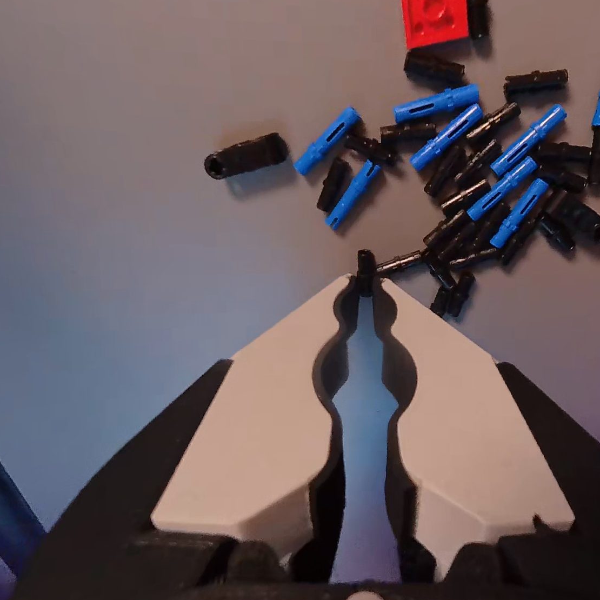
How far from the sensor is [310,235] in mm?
149

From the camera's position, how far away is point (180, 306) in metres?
0.17

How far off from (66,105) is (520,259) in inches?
5.84

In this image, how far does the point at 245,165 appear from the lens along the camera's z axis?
0.13 meters

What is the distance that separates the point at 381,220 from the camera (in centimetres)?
14.3

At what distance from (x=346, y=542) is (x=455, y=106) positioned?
0.691ft

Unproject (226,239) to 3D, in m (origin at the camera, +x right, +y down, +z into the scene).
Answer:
(-0.023, -0.020, 0.155)

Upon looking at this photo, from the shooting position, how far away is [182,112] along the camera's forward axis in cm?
13.8

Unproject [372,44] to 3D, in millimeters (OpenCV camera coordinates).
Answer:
(21, -70, 121)

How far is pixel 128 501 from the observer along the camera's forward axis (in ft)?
0.23

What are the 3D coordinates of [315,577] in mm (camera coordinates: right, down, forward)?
(10, 148, 225)

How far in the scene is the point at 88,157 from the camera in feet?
0.49

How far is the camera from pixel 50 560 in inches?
2.51

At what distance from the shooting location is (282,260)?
0.508 ft
